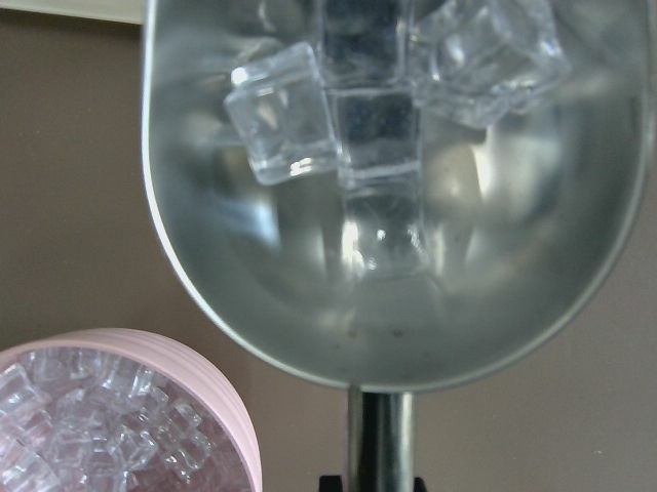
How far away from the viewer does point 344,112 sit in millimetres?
112

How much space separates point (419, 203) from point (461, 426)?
294mm

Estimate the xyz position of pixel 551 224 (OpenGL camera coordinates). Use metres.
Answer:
(0.050, 0.004, -0.106)

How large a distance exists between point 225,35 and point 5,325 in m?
0.339

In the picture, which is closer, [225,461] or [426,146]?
[426,146]

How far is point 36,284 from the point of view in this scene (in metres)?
0.352

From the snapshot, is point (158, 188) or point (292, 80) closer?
point (158, 188)

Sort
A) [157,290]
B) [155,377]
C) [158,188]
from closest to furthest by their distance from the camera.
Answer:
1. [158,188]
2. [155,377]
3. [157,290]

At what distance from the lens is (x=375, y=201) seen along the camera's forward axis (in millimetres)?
101

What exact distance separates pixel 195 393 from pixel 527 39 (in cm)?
21.7

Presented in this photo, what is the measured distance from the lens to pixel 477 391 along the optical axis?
34.1 centimetres

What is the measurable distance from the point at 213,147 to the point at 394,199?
54 mm

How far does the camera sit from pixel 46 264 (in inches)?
13.72

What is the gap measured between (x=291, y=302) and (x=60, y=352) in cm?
23.8

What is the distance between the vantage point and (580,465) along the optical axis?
1.134 ft

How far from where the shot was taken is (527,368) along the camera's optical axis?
33.5 centimetres

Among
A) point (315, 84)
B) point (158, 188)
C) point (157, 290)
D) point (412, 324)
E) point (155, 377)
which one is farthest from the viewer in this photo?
point (157, 290)

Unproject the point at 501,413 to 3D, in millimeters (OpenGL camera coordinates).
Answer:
(124, -122, -343)

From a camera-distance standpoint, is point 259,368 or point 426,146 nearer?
point 426,146

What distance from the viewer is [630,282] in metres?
0.319

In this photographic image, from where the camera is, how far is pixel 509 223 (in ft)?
0.345

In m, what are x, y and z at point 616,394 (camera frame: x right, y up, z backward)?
(0.202, -0.106, -0.334)
